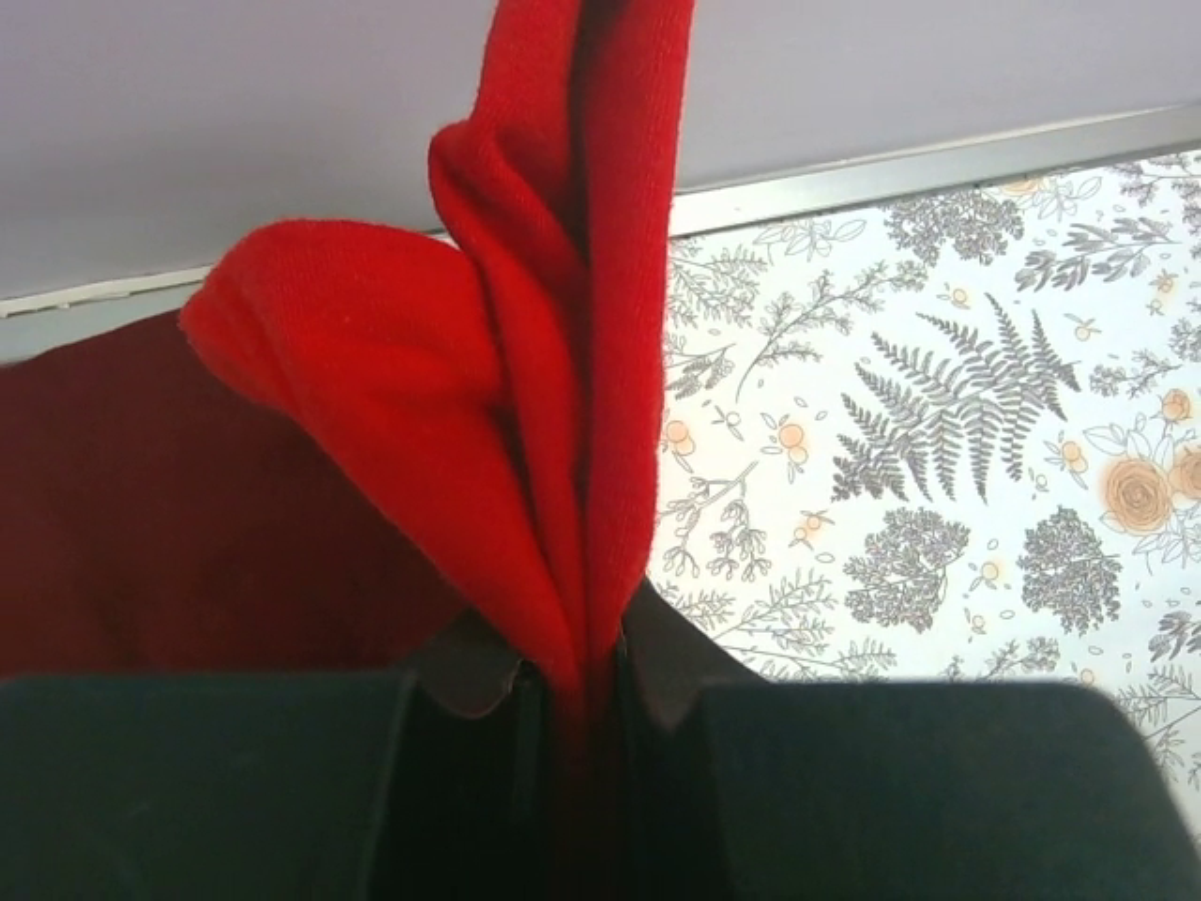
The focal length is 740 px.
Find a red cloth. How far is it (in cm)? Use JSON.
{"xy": [477, 383], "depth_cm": 9.9}
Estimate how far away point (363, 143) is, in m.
0.272
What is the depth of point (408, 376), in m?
0.096
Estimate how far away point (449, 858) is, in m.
0.055
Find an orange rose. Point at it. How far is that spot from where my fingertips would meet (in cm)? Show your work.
Where the fingertips would meet: pixel (578, 546), depth ≈ 14.9 cm
Orange rose: pixel (1136, 483), depth ≈ 38.4 cm
Ahead = object depth − fingertip depth = 38.4 − 14.9 = 23.5 cm
Right of the fingertips ≈ 29.2 cm
Down from the fingertips ≈ -0.4 cm
Straight-line distance = √(ahead² + right² + down²) = √(23.5² + 29.2² + (-0.4)²) = 37.5 cm
